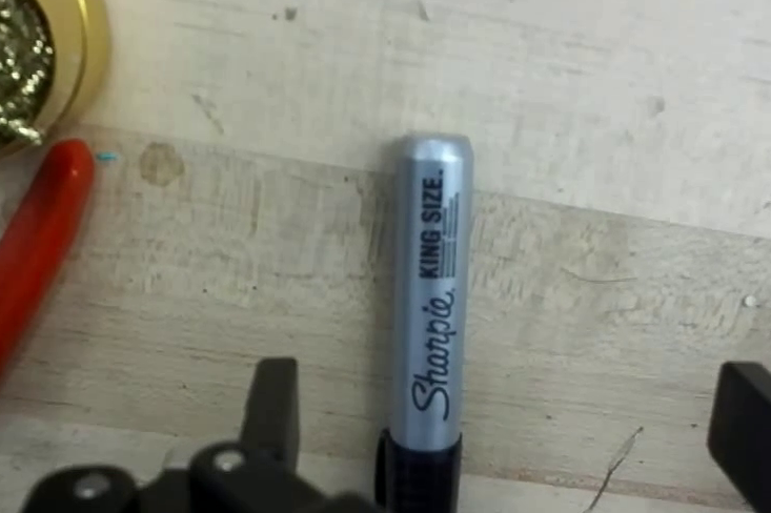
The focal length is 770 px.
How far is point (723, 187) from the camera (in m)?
0.224
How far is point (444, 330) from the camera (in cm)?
21.4
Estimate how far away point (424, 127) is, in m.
0.215
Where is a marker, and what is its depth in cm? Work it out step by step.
Position in the image: (422, 438)
Edge pixels: (393, 336), (464, 341)
Apparent size = √((464 − 393)² + (341 − 336)²) = 71 px
True size ≈ 2.0 cm
Depth = focal length × true size ÷ apparent size = 770 × 2.0 ÷ 71 = 21.7 cm
